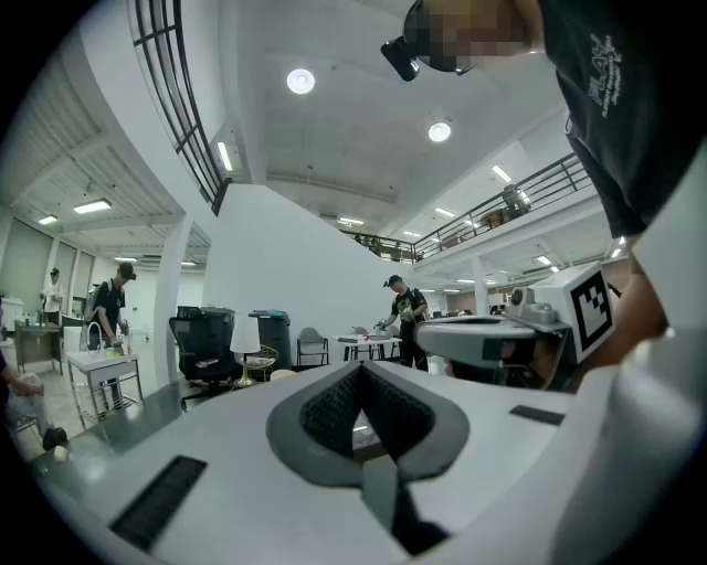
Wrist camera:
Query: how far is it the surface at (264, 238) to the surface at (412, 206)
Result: about 5944 millimetres
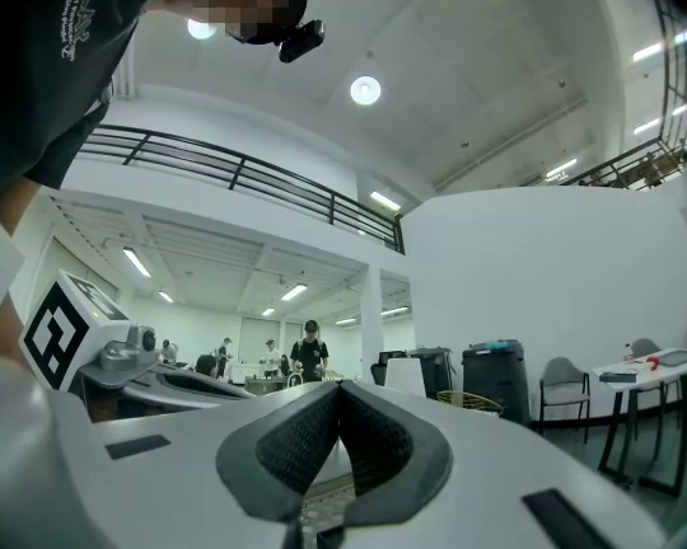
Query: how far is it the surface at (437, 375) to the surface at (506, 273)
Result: about 1534 millimetres
